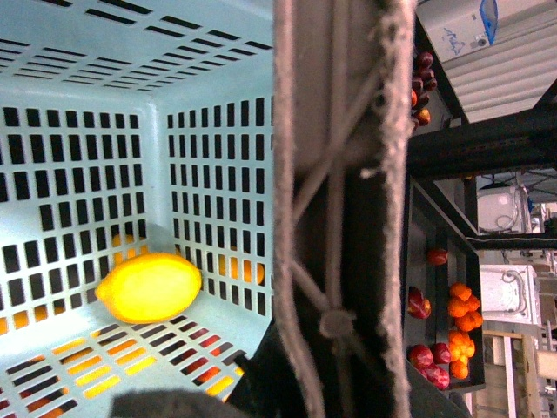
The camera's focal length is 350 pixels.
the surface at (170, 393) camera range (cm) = 5.0
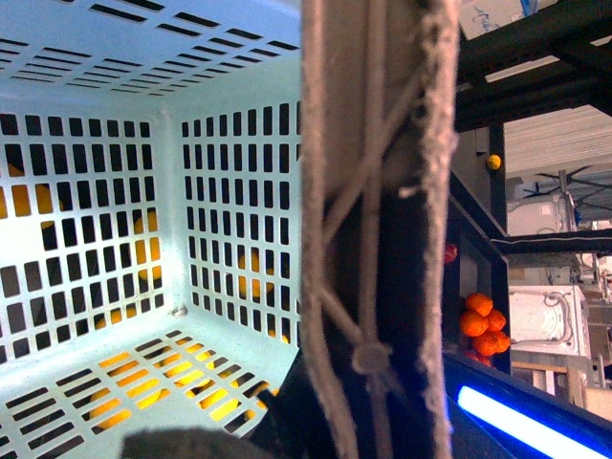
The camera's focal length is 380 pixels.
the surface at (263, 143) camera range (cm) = 28.1
